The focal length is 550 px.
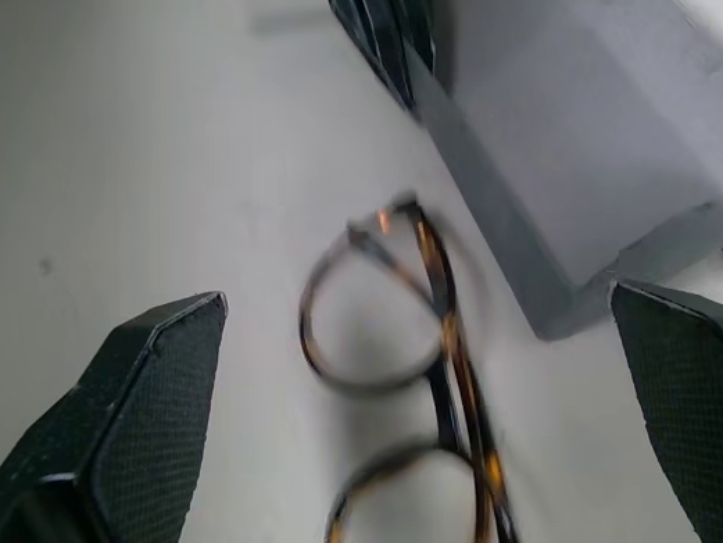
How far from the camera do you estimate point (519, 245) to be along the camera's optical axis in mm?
159

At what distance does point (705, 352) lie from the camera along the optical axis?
0.240 ft

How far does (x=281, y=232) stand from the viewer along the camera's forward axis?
0.560 ft

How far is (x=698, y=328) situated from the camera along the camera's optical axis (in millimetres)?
75

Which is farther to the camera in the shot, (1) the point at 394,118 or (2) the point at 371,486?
(1) the point at 394,118

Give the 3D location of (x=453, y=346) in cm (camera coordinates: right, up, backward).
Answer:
(2.6, -2.1, -15.4)

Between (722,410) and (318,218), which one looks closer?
(722,410)

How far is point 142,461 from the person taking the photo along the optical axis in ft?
0.216

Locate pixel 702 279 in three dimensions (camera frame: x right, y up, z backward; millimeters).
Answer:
(99, -2, -156)

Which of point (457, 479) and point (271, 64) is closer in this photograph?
point (457, 479)

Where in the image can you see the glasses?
[444, 406]

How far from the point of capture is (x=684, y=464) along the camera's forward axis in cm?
7.8

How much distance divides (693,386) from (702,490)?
0.046 ft

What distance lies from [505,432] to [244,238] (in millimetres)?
94

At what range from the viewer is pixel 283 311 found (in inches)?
6.22

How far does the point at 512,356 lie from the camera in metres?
0.152

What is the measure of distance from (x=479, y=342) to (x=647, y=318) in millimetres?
68
